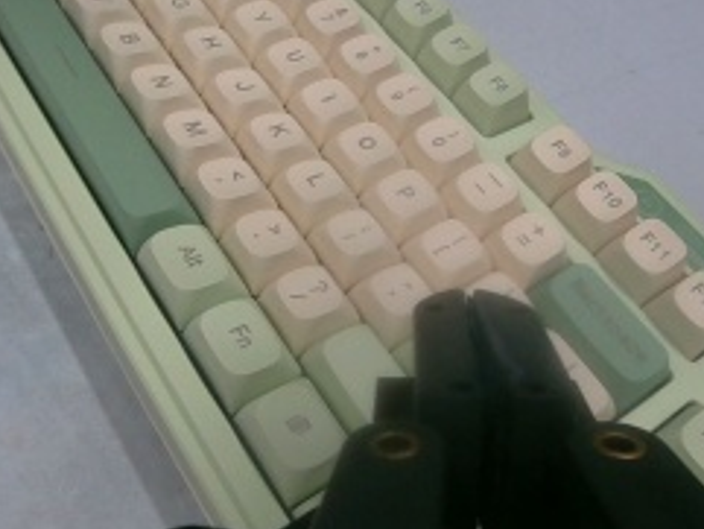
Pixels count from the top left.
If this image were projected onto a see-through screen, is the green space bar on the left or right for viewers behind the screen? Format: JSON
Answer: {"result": "right"}
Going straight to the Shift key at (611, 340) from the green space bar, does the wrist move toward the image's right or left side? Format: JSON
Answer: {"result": "right"}
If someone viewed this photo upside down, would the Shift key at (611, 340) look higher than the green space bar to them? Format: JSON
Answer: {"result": "yes"}
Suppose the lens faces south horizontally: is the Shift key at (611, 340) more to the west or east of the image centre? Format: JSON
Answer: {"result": "west"}
